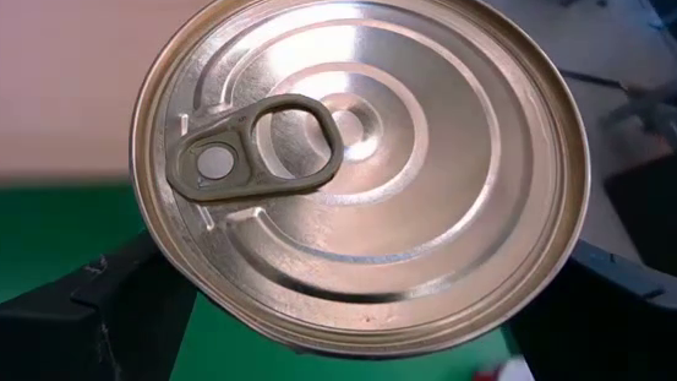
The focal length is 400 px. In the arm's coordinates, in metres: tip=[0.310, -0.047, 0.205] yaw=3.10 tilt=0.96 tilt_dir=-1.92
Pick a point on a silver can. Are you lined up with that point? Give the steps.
Silver can: pixel (359, 148)
Going straight down, the gripper lands at: (352, 229)
Error right in the image ~ -0.014 m
Error up in the image ~ 0.005 m
Image right, in the arm's axes = (cos(yaw), sin(yaw)) = (cos(3.10), sin(3.10)) = (-0.999, 0.042)
Image up, in the arm's axes = (-sin(yaw), cos(yaw)) = (-0.042, -0.999)
Move = error right * image right + error up * image up = -0.014 * (-0.999, 0.042) + 0.005 * (-0.042, -0.999) = (0.014, -0.006) m
Target = tip + move = (0.310, -0.047) + (0.014, -0.006) = (0.324, -0.053) m
Length of the move = sqrt(0.014**2 + (-0.006)**2) = 0.015 m
Lined up (within 0.02 m)? 0.015 < 0.02, so yes
